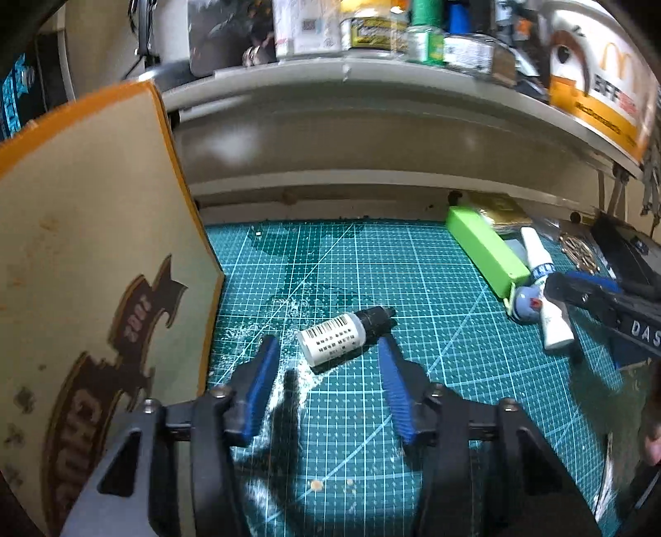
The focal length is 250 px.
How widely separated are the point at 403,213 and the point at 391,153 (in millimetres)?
69

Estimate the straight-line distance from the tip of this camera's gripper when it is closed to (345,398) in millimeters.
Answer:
34

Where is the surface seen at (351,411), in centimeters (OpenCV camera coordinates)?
(1.2, 7.3, 12.6)

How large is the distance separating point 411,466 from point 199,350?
0.434ft

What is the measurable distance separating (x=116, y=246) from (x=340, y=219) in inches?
7.77

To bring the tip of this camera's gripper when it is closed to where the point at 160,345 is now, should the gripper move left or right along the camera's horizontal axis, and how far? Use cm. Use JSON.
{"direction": "left", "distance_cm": 7.3}

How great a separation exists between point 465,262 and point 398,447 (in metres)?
0.154

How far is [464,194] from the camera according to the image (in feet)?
0.766

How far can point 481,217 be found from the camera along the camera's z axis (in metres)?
0.204

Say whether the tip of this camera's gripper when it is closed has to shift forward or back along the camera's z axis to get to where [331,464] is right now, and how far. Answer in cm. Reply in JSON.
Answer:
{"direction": "back", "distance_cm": 2.5}

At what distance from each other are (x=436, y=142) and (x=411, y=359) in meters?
0.229

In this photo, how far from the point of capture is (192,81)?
0.498ft

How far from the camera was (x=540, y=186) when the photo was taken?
0.242 metres

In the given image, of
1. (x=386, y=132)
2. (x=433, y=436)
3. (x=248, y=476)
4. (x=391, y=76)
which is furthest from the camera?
(x=386, y=132)

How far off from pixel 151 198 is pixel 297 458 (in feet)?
0.475

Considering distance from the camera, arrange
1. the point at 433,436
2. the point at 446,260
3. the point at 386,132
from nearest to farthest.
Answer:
the point at 433,436
the point at 446,260
the point at 386,132

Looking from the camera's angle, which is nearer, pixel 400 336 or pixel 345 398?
pixel 345 398

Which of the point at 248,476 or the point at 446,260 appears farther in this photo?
the point at 446,260

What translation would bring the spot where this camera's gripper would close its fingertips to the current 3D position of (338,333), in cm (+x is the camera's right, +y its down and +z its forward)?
(0.5, -0.4, 1.0)

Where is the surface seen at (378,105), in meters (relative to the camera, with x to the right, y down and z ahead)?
(0.050, -0.177, 0.217)

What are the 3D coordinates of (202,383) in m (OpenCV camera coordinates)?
(-0.073, 0.061, 0.125)

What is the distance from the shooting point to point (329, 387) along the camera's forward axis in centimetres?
13.6

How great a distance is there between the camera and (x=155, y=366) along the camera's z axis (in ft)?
0.275

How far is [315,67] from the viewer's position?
125mm

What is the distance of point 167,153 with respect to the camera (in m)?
0.097

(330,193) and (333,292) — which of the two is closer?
(333,292)

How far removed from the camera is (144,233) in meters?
0.085
